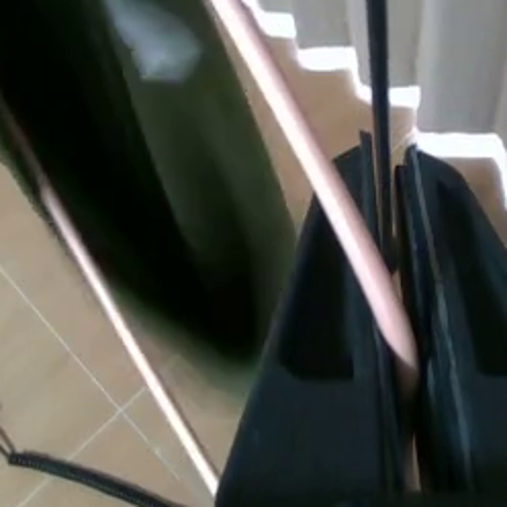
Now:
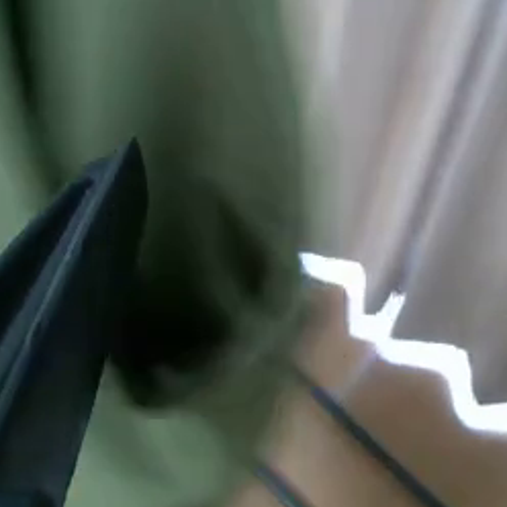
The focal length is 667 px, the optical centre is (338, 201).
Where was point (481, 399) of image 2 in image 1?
out of view
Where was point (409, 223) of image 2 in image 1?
out of view
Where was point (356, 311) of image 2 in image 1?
[506, 186]
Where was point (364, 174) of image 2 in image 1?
[494, 48]
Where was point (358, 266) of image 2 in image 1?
[497, 139]
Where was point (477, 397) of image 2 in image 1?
out of view
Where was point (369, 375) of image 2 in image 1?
out of view
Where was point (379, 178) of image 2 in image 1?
out of view
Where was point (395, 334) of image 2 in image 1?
out of view
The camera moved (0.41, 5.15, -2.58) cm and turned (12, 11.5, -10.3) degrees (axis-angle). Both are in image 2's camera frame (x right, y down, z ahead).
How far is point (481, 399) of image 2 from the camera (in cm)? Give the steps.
In image 1: out of view, so can't triangulate
Depth by eye ≈ 108.1 cm
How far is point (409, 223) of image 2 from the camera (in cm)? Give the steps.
In image 1: out of view, so can't triangulate
Depth by eye ≈ 99.0 cm
